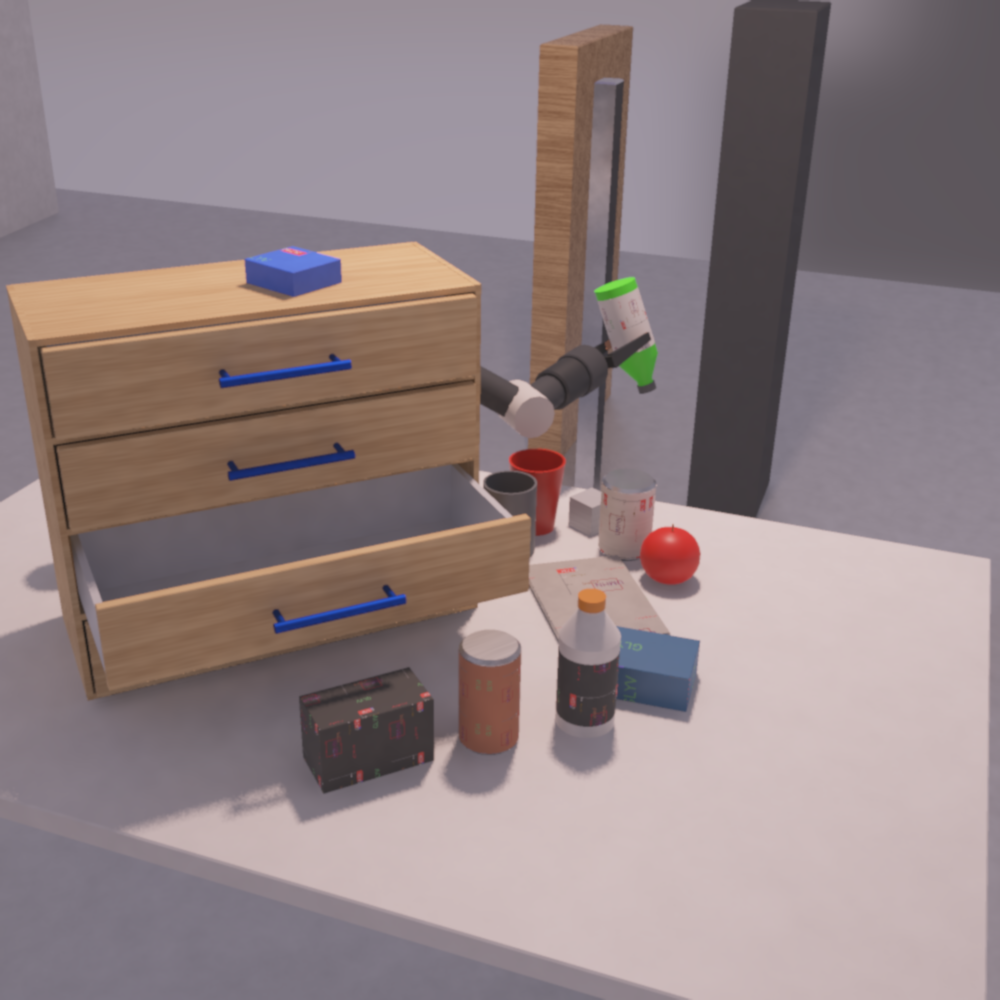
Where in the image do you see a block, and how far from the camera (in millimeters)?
(585,511), 1742 millimeters

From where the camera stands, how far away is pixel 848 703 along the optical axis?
1.40 meters

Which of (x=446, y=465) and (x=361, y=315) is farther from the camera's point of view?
(x=446, y=465)

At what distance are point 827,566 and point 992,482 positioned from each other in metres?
2.29

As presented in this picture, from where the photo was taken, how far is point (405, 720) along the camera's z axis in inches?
49.38

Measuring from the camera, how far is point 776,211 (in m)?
3.06

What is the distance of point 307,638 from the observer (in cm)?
128.4

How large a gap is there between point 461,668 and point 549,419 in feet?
1.89

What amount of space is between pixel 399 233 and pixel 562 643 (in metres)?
5.19

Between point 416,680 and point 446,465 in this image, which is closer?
point 416,680

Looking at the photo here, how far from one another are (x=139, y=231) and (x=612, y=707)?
17.915 feet

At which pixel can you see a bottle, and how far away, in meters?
(628,328), 1.941 meters

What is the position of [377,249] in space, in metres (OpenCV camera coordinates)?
(-0.151, -0.309, 1.503)

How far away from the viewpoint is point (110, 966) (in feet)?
6.59

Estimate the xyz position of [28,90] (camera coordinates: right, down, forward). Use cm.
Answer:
(-236.6, -205.5, 612.1)

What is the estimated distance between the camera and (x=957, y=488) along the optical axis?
367.5 cm

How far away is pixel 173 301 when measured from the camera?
1305mm

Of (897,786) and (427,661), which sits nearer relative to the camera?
(897,786)

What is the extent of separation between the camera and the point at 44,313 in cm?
126.2
